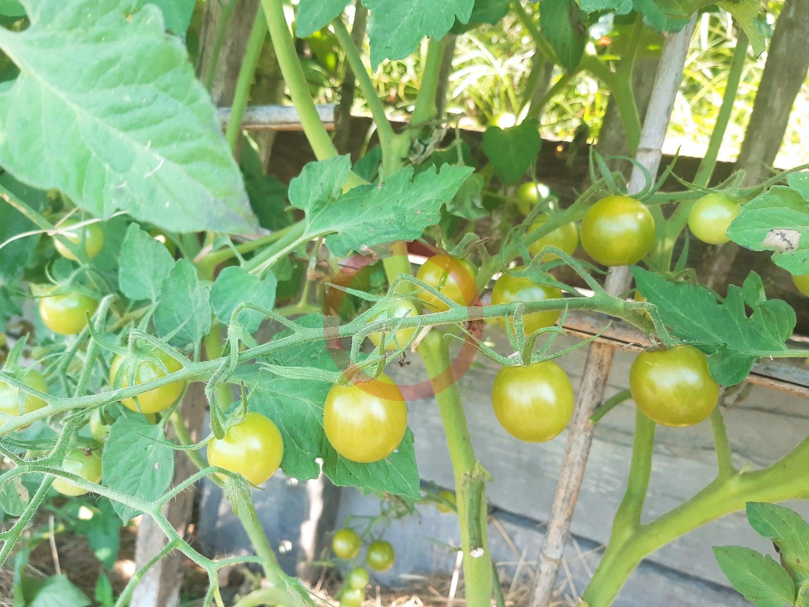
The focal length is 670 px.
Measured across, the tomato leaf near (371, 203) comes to 2.8 cm.
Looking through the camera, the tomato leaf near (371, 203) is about 20.6 cm away.
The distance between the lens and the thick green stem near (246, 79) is 30.7 cm.
